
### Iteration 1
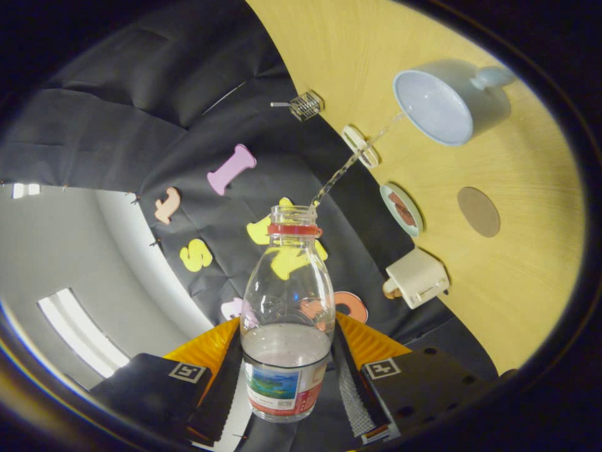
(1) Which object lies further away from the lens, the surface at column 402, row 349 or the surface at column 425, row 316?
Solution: the surface at column 425, row 316
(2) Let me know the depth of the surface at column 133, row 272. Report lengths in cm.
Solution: 121.4 centimetres

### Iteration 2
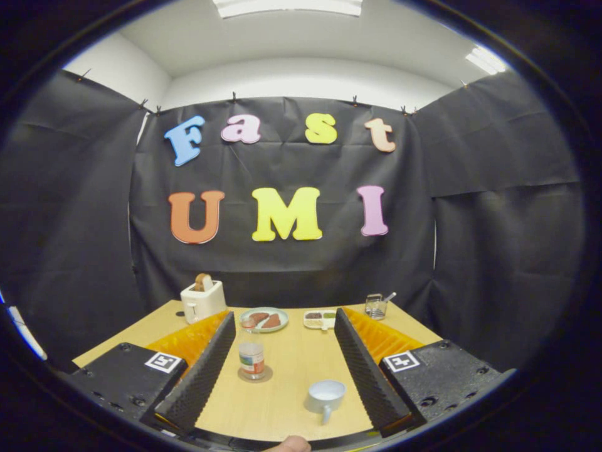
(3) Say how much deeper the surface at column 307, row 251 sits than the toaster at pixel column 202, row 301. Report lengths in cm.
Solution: 35.5 centimetres
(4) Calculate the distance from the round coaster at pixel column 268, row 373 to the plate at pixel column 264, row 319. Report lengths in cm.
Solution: 31.3 centimetres
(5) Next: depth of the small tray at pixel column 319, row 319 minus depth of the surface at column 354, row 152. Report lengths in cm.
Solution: -31.2 centimetres
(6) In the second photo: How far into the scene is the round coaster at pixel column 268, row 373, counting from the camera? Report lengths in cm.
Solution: 39.1 centimetres
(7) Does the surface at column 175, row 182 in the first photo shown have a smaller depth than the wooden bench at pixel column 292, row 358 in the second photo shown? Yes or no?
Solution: no
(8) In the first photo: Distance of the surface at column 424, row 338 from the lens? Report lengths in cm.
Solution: 77.0 centimetres
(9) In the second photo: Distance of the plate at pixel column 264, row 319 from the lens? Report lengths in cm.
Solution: 69.8 centimetres
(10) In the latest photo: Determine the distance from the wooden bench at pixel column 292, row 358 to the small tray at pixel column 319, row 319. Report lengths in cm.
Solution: 27.1 centimetres
